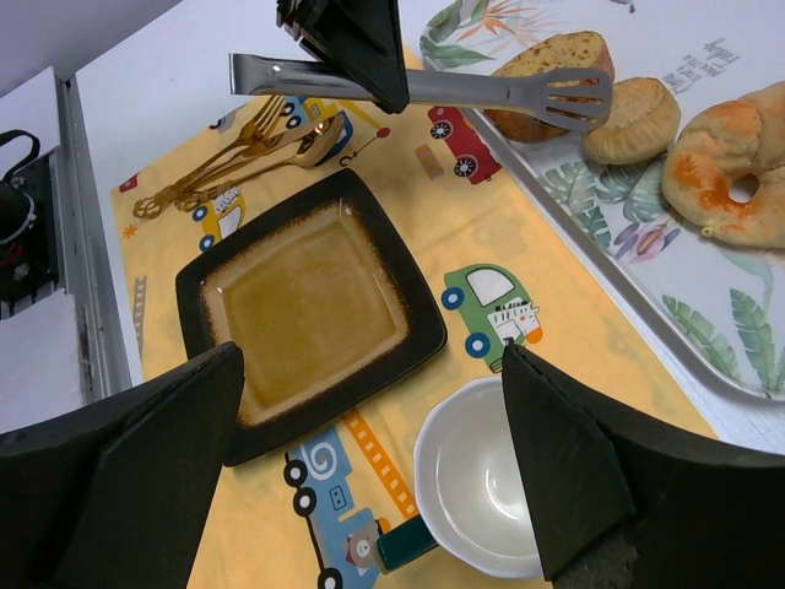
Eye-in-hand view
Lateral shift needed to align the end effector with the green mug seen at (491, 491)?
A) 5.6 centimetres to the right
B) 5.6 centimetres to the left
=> A) 5.6 centimetres to the right
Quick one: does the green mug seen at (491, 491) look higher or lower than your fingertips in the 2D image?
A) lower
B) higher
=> A) lower
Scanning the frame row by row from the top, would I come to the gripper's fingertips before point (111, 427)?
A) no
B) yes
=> B) yes
